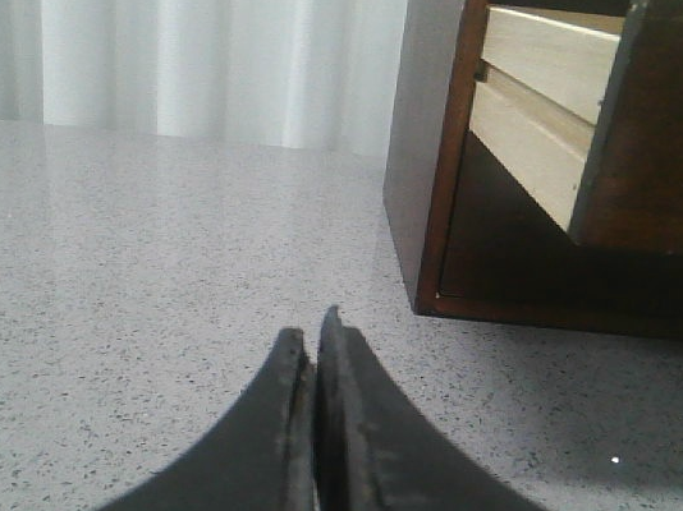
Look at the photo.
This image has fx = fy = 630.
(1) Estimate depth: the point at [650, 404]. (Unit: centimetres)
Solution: 31.7
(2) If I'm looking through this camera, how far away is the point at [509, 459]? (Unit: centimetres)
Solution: 26.7
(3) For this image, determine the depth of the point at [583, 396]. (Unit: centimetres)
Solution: 31.7
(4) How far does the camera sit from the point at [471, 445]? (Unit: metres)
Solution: 0.272
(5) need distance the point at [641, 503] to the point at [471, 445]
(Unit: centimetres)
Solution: 6.6
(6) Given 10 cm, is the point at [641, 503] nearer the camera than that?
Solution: no
